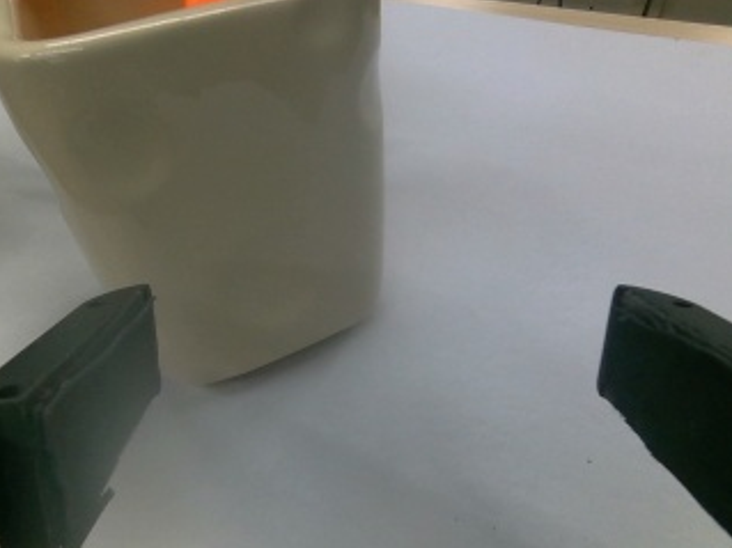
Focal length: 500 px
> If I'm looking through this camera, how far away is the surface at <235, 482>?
about 13.4 centimeters
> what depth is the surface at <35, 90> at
about 8.2 centimeters
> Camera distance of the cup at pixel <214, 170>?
about 10.4 centimeters
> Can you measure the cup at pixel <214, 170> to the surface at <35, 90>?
about 3.5 centimeters
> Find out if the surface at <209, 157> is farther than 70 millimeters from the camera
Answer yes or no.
yes
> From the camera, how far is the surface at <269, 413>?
about 14.9 centimeters
